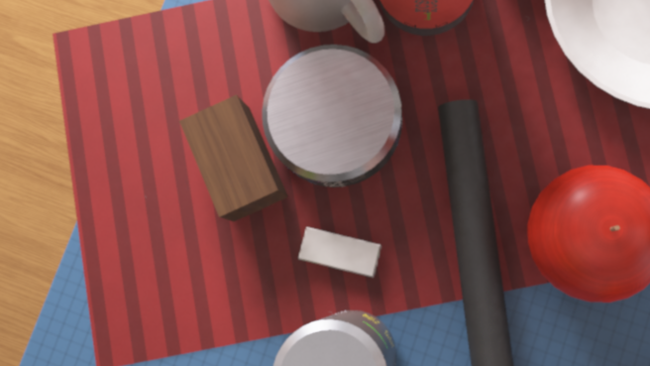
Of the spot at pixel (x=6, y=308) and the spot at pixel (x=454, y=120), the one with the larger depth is the spot at pixel (x=6, y=308).
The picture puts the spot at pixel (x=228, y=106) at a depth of 47.6 centimetres.
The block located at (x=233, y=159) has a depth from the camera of 47.1 centimetres.
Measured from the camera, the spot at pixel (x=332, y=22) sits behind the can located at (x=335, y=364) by 14.6 centimetres.
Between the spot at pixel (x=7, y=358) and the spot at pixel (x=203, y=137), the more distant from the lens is the spot at pixel (x=7, y=358).
